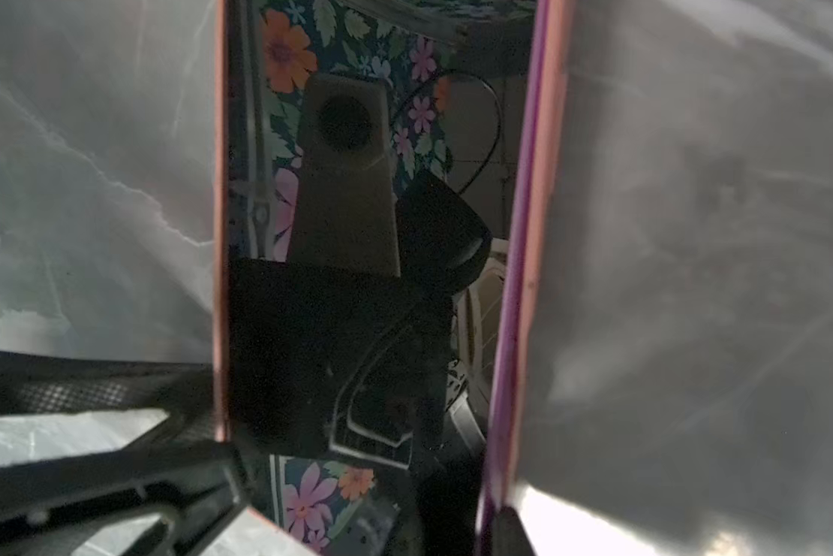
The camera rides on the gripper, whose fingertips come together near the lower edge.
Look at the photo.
How far does the hand need to go straight ahead to be even with the pink phone case at <553, 36>?
(A) 3 millimetres (B) 6 millimetres (C) 12 millimetres (D) 26 millimetres
(D) 26 millimetres

gripper has to go left to reach the pink phone case at <553, 36>?
(A) Yes (B) No
(B) No

